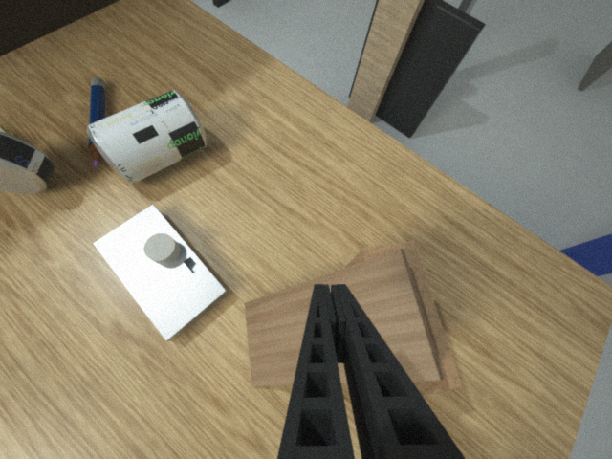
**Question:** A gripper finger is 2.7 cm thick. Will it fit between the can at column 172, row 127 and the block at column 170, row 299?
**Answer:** yes

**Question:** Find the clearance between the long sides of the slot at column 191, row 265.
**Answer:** approx. 1.0 cm

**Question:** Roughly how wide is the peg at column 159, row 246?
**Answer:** approx. 3.1 cm

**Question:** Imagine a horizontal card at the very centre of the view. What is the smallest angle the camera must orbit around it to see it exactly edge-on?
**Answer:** approx. 67°

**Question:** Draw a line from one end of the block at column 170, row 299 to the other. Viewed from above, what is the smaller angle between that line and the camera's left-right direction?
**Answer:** approx. 46°

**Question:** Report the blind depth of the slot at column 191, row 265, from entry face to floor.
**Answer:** approx. 1.3 cm

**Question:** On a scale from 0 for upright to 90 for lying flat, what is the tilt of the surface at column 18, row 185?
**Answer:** approx. 0°

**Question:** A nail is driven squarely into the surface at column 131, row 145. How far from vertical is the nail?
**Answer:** approx. 43°

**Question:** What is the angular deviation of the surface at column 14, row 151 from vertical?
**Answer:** approx. 35°

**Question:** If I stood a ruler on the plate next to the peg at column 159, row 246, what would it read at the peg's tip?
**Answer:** approx. 1.7 cm

